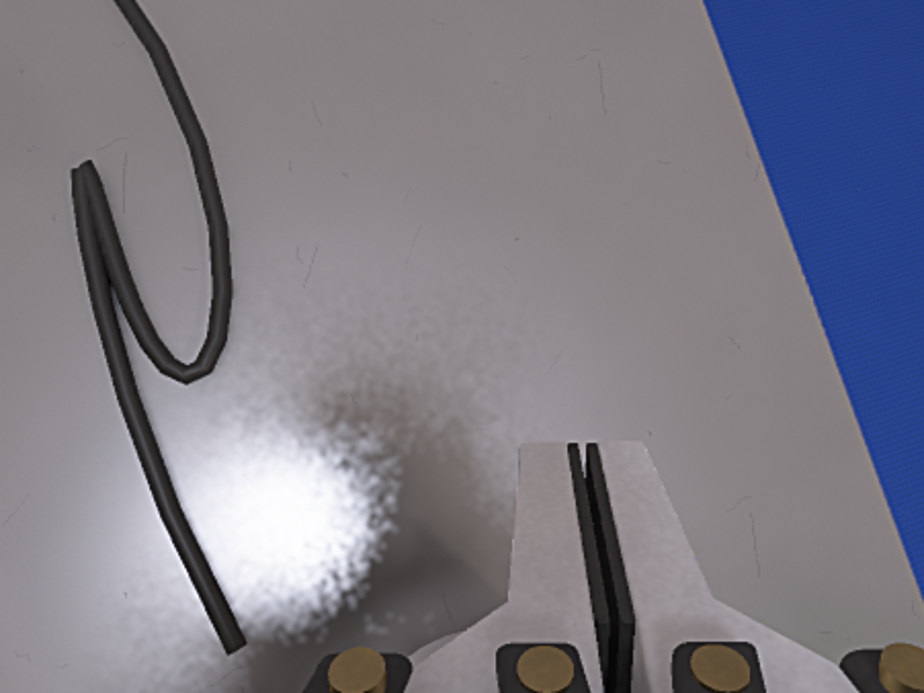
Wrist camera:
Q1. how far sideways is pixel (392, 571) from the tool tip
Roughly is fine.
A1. 4 centimeters left

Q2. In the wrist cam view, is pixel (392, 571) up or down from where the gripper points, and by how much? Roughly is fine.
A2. 9 centimeters down

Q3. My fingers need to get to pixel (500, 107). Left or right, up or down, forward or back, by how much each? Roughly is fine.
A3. 1 centimeter left, then 2 centimeters up, then 17 centimeters forward

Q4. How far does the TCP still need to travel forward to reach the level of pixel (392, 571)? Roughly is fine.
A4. 9 centimeters

